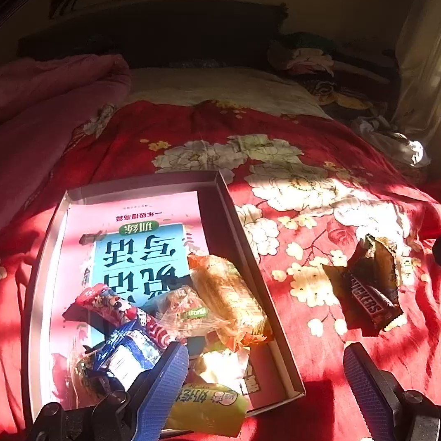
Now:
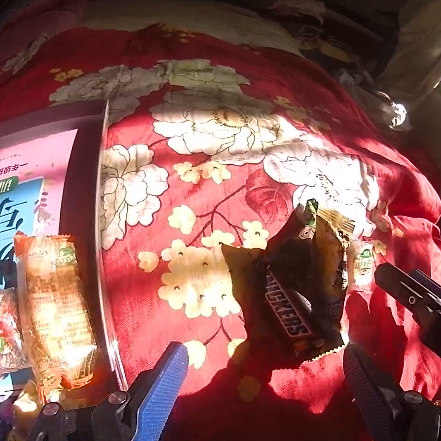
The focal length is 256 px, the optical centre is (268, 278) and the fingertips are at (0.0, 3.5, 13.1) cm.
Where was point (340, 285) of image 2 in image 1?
[395, 279]
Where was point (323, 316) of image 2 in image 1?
[388, 299]
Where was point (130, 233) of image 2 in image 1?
[264, 259]
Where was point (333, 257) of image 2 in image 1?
[388, 263]
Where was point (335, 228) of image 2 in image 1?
[386, 246]
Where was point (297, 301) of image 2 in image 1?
[372, 291]
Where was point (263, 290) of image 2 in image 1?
[350, 289]
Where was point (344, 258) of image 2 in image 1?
[395, 262]
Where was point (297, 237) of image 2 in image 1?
[364, 257]
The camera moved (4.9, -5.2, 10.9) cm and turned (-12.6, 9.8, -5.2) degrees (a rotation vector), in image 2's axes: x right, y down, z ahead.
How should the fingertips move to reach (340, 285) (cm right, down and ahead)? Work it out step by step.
Match in image 1: (395, 279)
Lens distortion: large, but it has little effect on this depth
Corrected for the turn = (395, 279) rotated by (12.6, -9.8, 5.2) degrees = (348, 233)
Shift in y = 233 - 285 = -52 px
Pixels from centre = 233 - 278 = -45 px
Depth = (focal length * move down - pixels from centre * move ahead) / shift = (256 * (-5.2) - (-45) * 10.9) / (-52) = (-1331.2 - (-490.5)) / (-52) = -840.7 / (-52) = 16.2 cm
Right of the camera ≈ 4.7 cm
Down from the camera ≈ 0.5 cm
From the fingertips = (right, down, depth) - fingertips = (4.7, 0.5, 16.2) - (0.0, 3.5, 13.1) = (4.7, -3.0, 3.1) cm
Would closing now pinch that exact spot? no
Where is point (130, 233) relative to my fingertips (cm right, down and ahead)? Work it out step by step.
Match in image 1: (264, 259)
Lens distortion: too large to triangulate
Depth ≈ 15.9 cm
Right of the camera ≈ -9.7 cm
Down from the camera ≈ -3.2 cm
From the fingertips = (right, down, depth) - fingertips = (-9.7, -3.2, 15.9) - (0.0, 3.5, 13.1) = (-9.7, -6.7, 2.8) cm
Would closing now pinch that exact spot? no
